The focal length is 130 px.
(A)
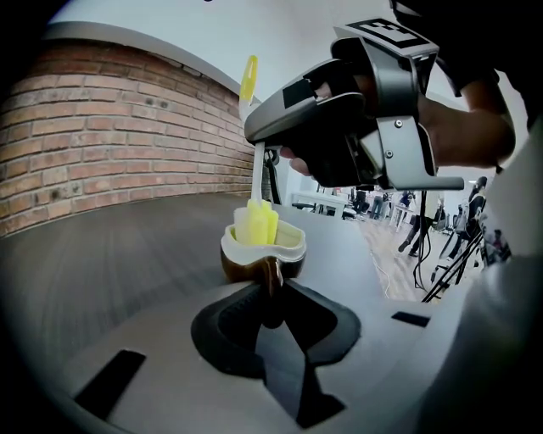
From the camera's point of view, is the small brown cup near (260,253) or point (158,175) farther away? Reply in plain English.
I think point (158,175).
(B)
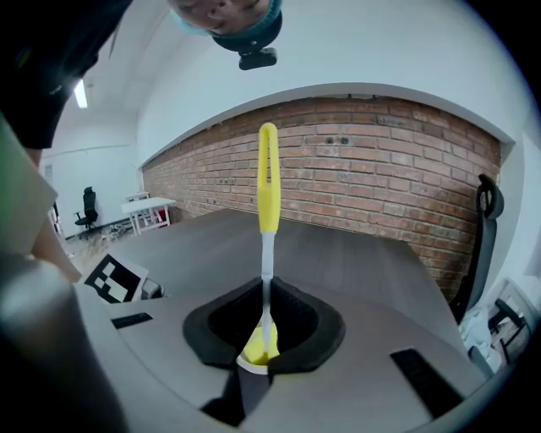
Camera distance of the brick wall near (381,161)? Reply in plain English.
About 44.7 centimetres.
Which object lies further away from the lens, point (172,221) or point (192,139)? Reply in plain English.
Farther: point (172,221)
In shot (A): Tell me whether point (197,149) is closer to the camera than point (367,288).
No.
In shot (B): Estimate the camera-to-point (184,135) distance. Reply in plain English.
It's roughly 97.2 centimetres from the lens.
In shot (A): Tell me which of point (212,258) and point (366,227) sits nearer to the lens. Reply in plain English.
Point (212,258).
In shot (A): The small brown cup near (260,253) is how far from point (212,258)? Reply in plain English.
That's roughly 12.6 centimetres.
